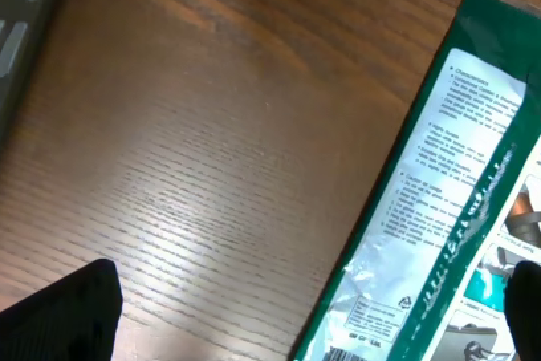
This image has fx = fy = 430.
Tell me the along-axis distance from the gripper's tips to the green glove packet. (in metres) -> 0.143 m.
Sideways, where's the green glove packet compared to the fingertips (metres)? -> Right 0.110 m.
